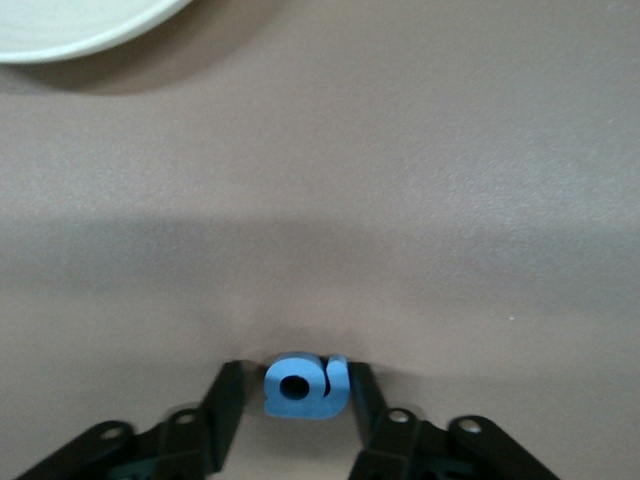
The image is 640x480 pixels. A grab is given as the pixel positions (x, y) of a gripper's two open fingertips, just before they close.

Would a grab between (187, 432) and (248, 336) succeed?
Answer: No

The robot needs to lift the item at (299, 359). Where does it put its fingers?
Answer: [[307, 436], [308, 325]]

